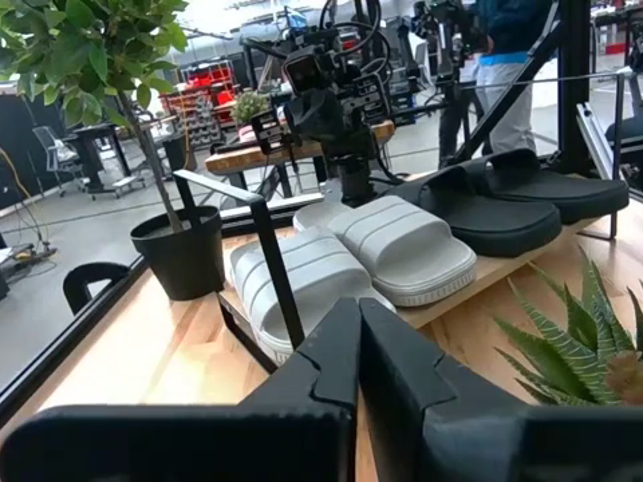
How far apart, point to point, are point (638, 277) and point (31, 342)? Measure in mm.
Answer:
3033
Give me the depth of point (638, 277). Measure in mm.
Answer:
414
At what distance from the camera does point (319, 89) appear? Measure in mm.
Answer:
584
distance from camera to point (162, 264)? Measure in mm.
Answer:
548
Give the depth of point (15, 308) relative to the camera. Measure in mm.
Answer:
3126
